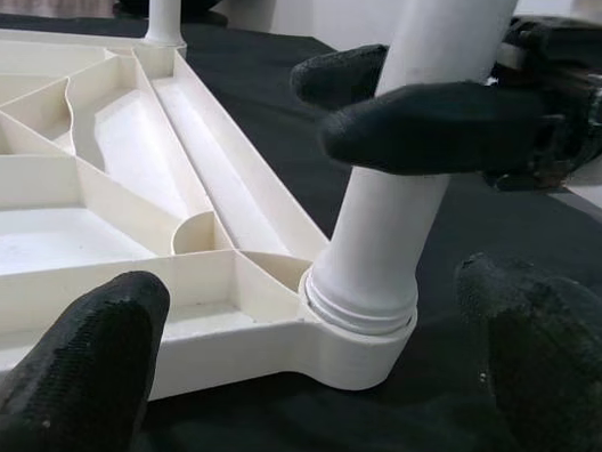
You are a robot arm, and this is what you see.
The straight-line distance between the corner socket at (360,336) and pixel (86,177) is 185 mm.
The corner socket at (360,336) lies at roughly 194 mm from the camera.
Between pixel (86,177) and pixel (186,324), the one lying at greater depth is pixel (86,177).
When pixel (438,430) and pixel (556,417) are compared by camera distance, the farther is pixel (438,430).
